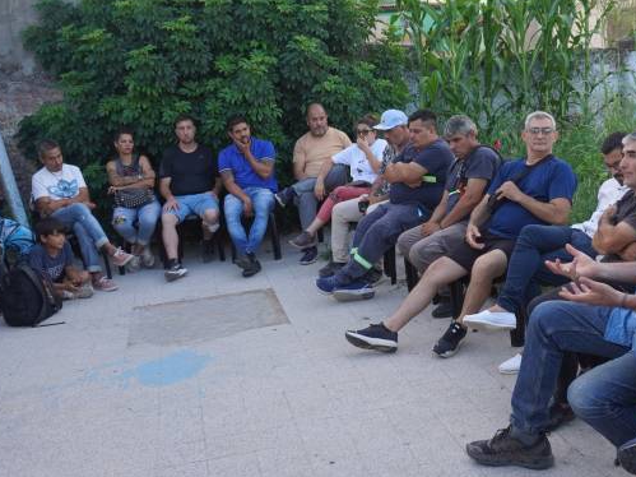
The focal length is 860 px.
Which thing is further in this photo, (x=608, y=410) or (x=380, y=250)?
(x=380, y=250)

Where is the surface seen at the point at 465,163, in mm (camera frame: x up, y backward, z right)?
(487, -5496, 965)

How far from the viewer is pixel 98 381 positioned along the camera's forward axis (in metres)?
5.06

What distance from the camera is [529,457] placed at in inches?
133

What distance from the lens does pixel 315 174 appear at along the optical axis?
8034 millimetres

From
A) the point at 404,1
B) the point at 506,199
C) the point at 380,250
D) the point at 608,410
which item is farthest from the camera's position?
the point at 404,1

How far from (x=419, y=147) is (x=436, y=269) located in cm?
150

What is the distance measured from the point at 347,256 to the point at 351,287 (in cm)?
95

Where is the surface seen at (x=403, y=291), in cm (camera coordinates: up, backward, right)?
(-39, -638, 64)

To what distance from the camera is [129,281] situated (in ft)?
25.2

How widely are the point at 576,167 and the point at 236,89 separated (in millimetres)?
3263

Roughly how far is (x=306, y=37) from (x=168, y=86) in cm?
138

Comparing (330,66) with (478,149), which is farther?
(330,66)

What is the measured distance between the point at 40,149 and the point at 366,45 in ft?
11.2

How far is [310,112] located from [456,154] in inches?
103

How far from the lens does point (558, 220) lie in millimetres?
4848

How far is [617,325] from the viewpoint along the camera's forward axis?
3.27 m

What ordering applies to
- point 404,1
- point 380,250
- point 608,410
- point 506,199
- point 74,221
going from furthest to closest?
point 404,1
point 74,221
point 380,250
point 506,199
point 608,410

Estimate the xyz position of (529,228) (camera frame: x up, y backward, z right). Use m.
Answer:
(0.05, -4.57, 1.15)

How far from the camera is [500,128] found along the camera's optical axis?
29.0ft

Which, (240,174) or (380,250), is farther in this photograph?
(240,174)

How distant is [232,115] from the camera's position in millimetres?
8123

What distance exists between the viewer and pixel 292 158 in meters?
8.53
